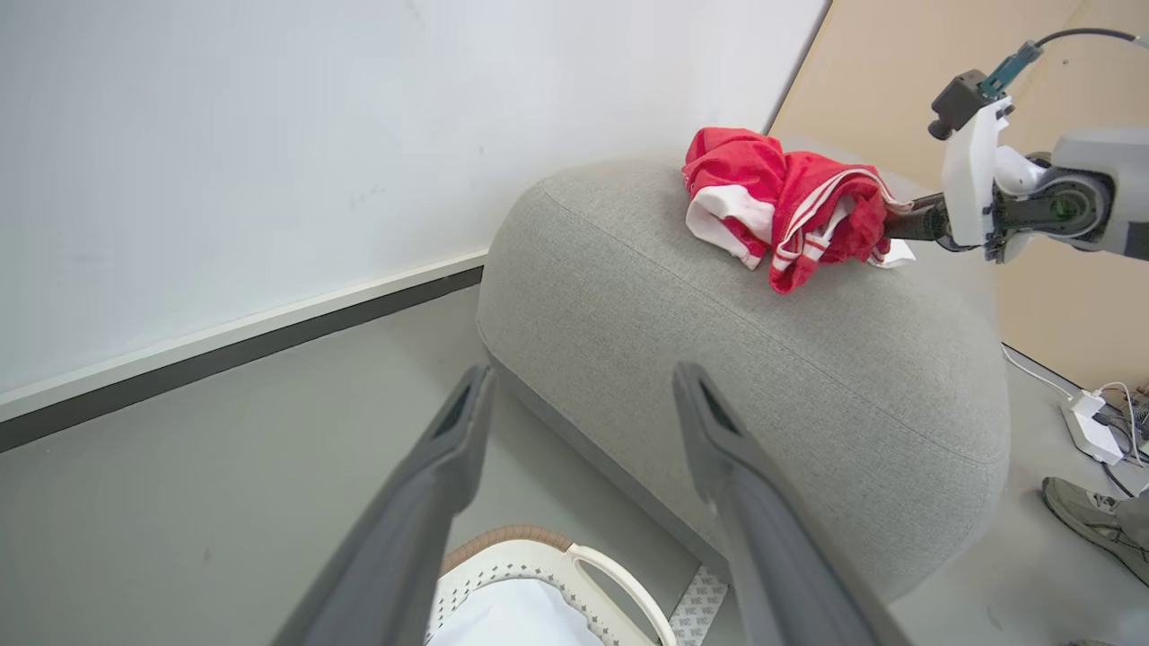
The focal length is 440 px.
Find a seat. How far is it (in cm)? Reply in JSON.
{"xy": [764, 358], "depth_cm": 37.6}
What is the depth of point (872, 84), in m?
1.283
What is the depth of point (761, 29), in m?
1.122
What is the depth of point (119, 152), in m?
0.367
